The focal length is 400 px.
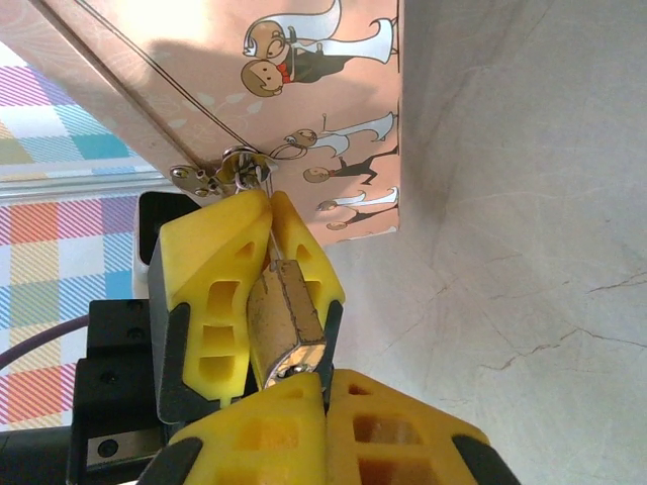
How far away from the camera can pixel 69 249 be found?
2.760 ft

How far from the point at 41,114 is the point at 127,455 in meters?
0.731

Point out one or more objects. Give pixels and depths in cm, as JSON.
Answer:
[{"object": "box", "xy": [152, 61], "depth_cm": 9.6}]

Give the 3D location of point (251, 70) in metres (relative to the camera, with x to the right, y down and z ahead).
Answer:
(-0.017, -0.045, 0.102)

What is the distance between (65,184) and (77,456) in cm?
89.4

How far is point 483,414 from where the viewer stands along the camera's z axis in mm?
206

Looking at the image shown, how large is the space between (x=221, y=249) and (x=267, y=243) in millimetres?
13

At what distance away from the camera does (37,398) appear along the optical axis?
29.40 inches

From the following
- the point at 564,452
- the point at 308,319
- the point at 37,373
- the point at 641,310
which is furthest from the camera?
the point at 37,373

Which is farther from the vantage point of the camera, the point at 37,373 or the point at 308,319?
the point at 37,373

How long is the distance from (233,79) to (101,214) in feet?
2.964

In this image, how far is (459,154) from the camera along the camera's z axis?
7.86 inches

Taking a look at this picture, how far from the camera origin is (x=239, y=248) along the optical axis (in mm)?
108

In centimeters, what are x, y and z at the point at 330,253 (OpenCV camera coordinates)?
(1.2, 1.0, 42.5)

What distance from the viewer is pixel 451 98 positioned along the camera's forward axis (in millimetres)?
201

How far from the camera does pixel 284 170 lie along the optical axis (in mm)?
143

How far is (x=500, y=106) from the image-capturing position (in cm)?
16.9
